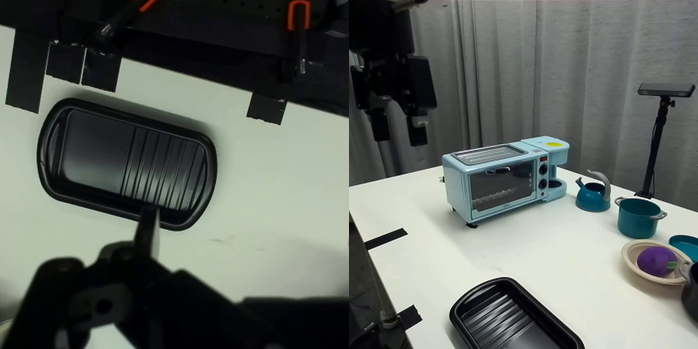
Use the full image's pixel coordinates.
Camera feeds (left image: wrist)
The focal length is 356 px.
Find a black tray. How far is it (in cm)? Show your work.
Pixel: (125, 160)
Edges: (39, 142), (214, 188)
Size in pixels = √((214 - 39)² + (188 - 142)²) = 181 px
True size ≈ 26.3 cm
Distance = focal length · true size / size in pixels = 356 · 26.3 / 181 = 51.7 cm
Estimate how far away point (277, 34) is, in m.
0.507
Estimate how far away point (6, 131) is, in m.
0.537
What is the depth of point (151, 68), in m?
0.501
